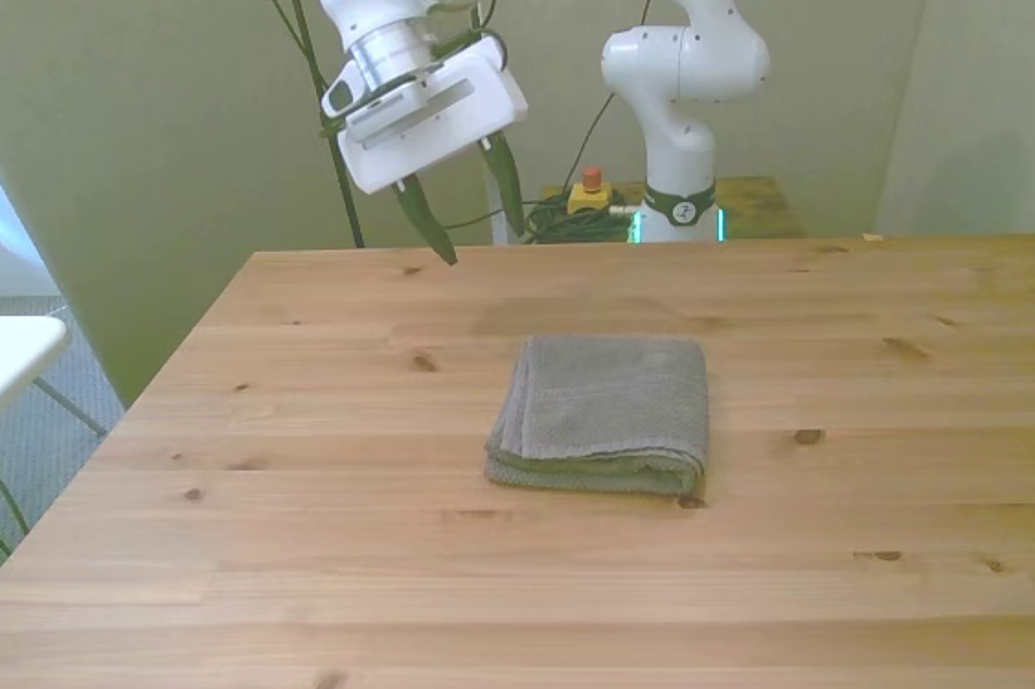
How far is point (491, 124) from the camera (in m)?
0.67
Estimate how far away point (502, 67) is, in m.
0.68
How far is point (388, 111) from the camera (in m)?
0.70
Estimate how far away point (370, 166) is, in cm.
73.1
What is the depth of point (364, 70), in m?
0.67
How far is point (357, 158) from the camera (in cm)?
73.3
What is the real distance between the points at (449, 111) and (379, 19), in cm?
10.0
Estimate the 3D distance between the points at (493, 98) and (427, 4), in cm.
12.7
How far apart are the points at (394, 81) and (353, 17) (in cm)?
6.5
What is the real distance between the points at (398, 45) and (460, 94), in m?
0.07
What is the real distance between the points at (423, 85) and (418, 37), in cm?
4.2
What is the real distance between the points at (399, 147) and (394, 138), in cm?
1.0
